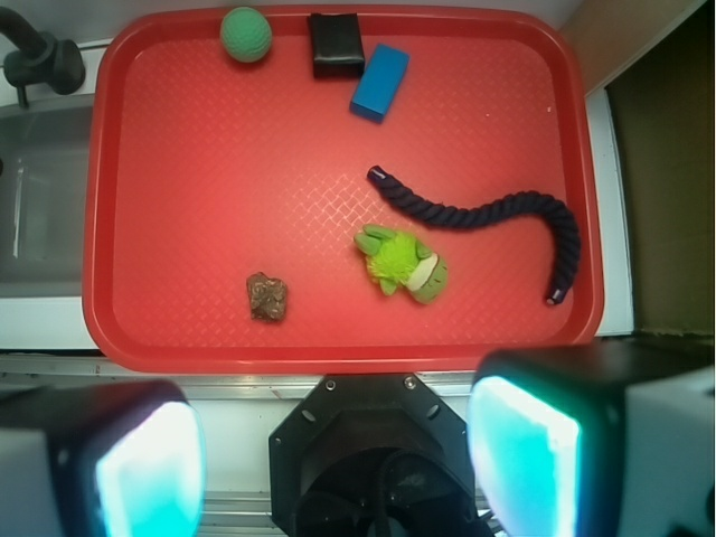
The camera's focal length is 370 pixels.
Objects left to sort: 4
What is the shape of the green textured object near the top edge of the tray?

Round, like a sphere.

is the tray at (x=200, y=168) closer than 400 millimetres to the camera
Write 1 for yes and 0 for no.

1

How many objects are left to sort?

4 objects.

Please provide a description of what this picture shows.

A camera mounted above a gripper looks down on a red tray holding a green ball, a black object, a blue block, a dark rope, a green plush toy and a brown rock-like lump, with a sink and faucet to the left.

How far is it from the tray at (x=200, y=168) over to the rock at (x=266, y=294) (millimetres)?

It comes to 120 millimetres.

